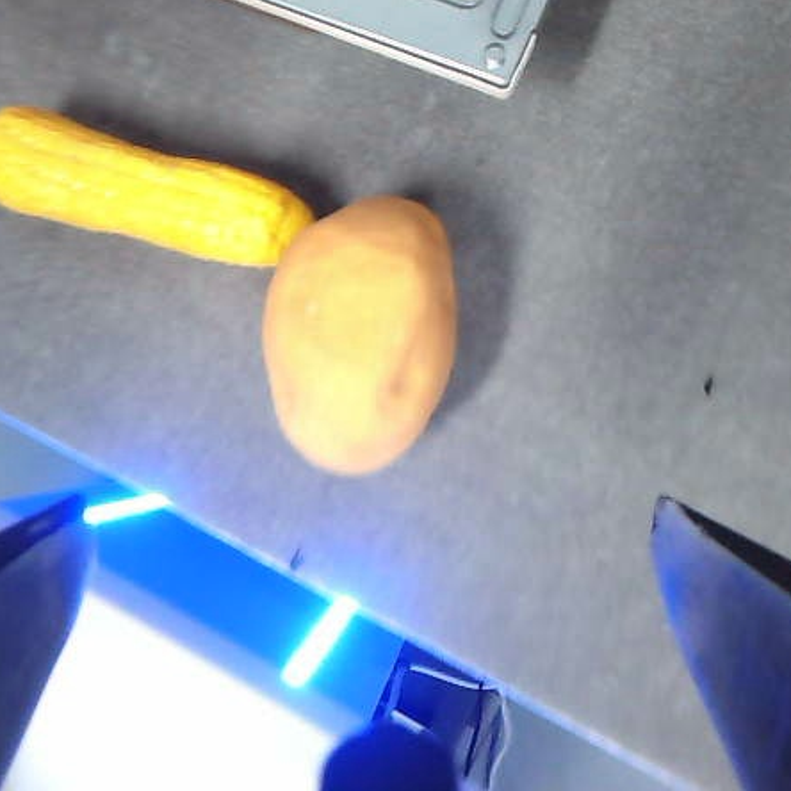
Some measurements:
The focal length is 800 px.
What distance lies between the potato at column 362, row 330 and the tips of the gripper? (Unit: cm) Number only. 11.2
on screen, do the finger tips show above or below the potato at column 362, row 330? below
